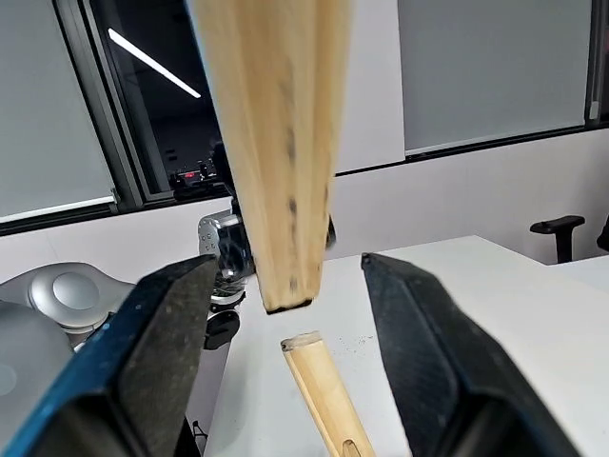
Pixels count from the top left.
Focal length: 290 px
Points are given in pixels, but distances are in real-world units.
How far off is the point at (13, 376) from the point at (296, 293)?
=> 19.7 centimeters.
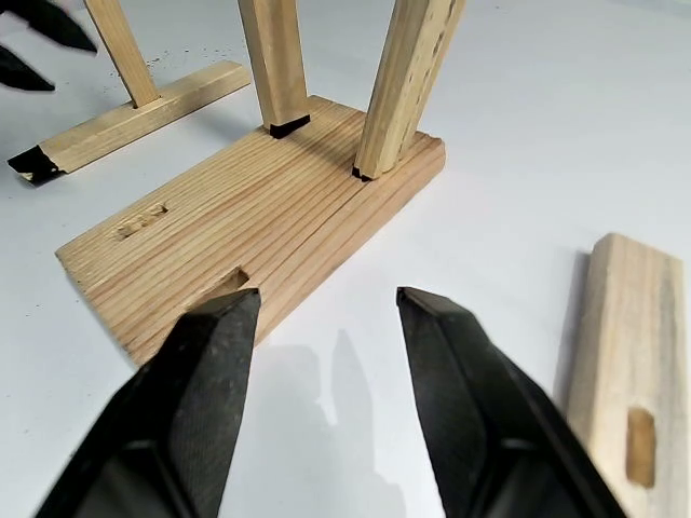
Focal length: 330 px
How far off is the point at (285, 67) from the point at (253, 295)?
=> 19.0 centimeters.
